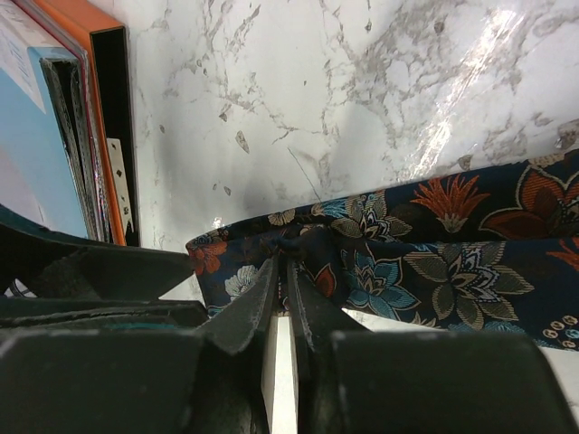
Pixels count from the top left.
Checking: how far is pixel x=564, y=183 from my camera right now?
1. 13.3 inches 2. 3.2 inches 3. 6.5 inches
2
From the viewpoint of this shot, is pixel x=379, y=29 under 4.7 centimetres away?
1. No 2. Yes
1
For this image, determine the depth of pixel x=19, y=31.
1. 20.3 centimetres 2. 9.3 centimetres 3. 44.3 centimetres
1
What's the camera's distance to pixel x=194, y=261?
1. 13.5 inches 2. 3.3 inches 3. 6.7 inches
3
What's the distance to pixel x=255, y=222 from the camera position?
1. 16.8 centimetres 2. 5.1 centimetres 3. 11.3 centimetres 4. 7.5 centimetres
1
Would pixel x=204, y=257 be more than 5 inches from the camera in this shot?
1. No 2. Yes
2
